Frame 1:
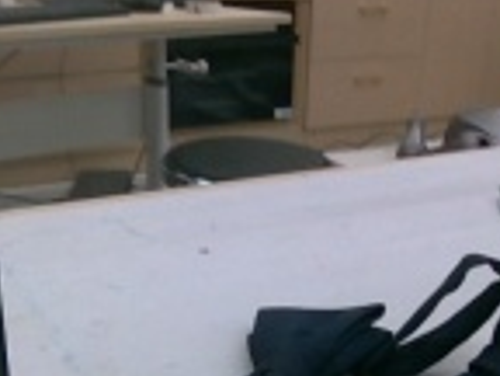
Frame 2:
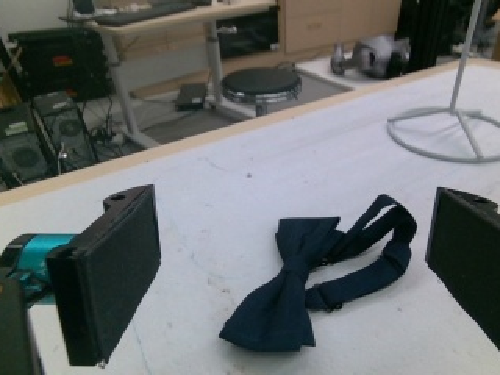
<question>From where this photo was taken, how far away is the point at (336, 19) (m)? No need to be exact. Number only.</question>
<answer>2.9</answer>
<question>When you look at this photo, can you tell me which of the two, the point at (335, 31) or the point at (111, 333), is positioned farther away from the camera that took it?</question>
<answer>point at (335, 31)</answer>
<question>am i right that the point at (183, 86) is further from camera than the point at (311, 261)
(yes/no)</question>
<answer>yes</answer>
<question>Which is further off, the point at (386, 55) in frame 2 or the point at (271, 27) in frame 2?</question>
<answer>point at (271, 27) in frame 2</answer>
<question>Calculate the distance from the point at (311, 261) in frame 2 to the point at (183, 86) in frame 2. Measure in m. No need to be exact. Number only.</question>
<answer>2.4</answer>
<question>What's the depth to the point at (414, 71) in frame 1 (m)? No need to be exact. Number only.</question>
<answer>3.3</answer>
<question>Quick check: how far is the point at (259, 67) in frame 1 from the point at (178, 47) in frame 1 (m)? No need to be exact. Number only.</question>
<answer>0.3</answer>
